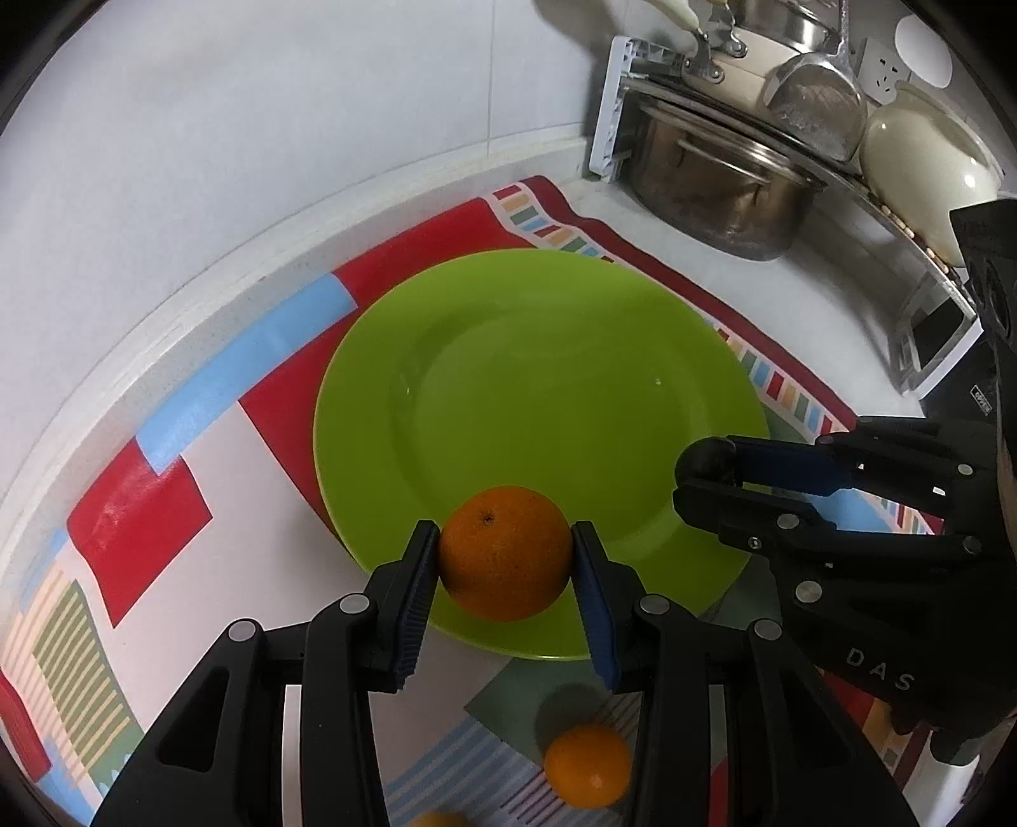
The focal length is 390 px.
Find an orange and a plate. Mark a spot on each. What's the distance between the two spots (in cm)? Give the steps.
Orange: at (506, 544), depth ≈ 9.8 cm
Plate: at (566, 377), depth ≈ 19.6 cm
Offset across the image ≈ 6.4 cm
Depth offset = 19.6 − 9.8 = 9.8 cm
Distance = √(offset across the image² + depth offset²) = √(6.4² + 9.8²) = 11.7 cm
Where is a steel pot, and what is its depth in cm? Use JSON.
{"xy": [700, 176], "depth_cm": 24.3}
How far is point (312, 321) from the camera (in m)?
0.200
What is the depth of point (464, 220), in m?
0.248
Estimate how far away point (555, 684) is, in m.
0.128
